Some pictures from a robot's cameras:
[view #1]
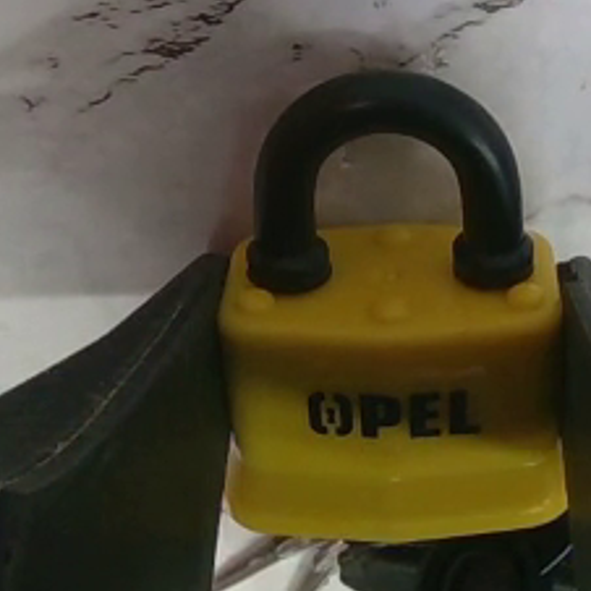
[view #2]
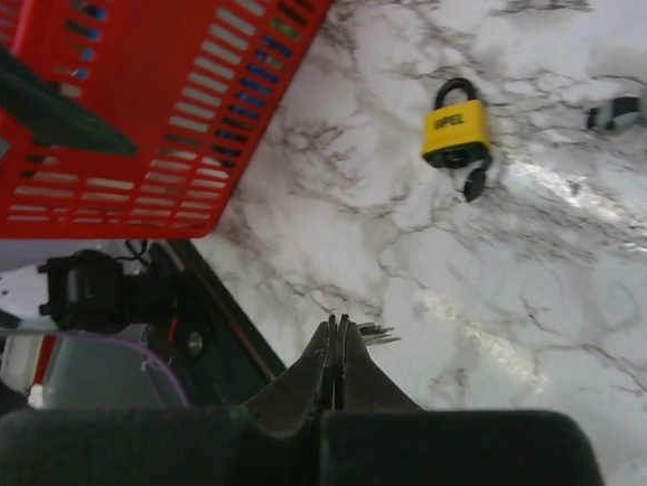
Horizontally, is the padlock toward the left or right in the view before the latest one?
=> Right.
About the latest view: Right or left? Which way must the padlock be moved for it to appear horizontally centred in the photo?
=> Left.
